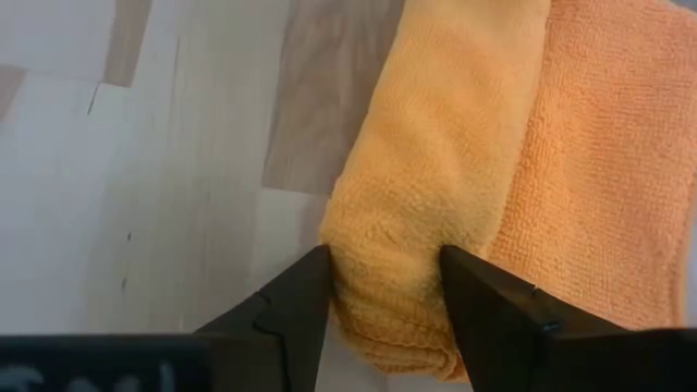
Roughly how far is the surface at column 417, row 122 from the surface at column 76, row 152 in the actual scene? In centimetres, please. Format: JSON Answer: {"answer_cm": 9.7}
Find which of the surface at column 570, row 83 and the surface at column 321, row 371 lies farther from the camera. Format: JSON Answer: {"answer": "surface at column 570, row 83"}
distance from the surface at column 428, row 44 to the surface at column 381, row 184? In centimetres, please. Format: JSON Answer: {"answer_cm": 4.7}
Quick one: depth of the surface at column 155, row 249? In centimetres, please. Format: JSON Answer: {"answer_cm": 10.0}
